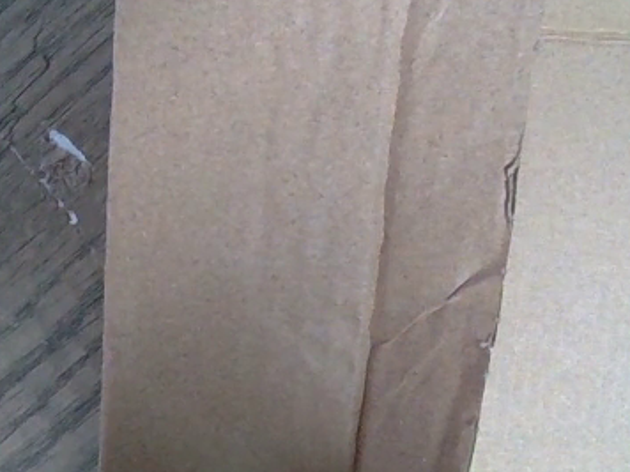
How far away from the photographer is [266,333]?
0.082 m

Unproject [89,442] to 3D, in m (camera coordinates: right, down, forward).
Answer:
(-0.058, 0.053, 0.171)

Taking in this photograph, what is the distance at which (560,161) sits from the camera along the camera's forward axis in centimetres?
18.3

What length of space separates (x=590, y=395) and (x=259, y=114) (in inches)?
5.64

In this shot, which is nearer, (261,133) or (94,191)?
(261,133)

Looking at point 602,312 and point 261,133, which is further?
point 602,312

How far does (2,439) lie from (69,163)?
72 millimetres

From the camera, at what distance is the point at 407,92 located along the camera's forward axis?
8.2 cm

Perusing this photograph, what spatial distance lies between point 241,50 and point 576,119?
12.7 centimetres

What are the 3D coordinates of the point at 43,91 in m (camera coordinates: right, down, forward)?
(-0.065, -0.035, 0.164)

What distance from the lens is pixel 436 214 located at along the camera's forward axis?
0.084 meters

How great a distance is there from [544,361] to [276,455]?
12.2 cm

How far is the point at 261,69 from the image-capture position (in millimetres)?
80

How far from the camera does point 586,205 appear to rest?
0.183 m

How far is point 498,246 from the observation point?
0.084m

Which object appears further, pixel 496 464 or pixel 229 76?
pixel 496 464

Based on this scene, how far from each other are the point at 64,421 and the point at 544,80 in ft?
0.488

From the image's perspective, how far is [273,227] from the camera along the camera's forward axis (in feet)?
0.266

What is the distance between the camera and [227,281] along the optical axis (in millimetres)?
81

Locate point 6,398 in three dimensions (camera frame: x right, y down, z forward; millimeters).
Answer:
(-78, 41, 168)
